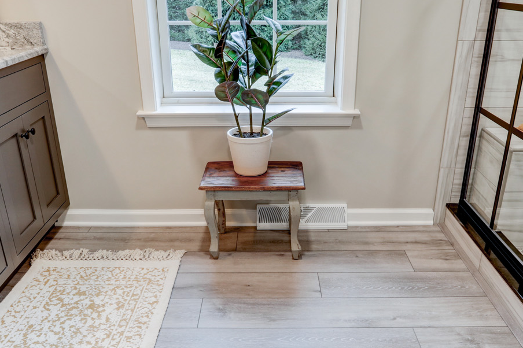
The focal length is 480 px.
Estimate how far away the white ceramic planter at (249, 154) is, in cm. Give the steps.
Endpoints: (237, 128), (237, 174)
True span ≈ 21.6 cm
Span in pixels = 174 - 128 = 46 px
Distance = focal length × true span / span in pixels = 480 × 21.6 / 46 = 225.4 cm
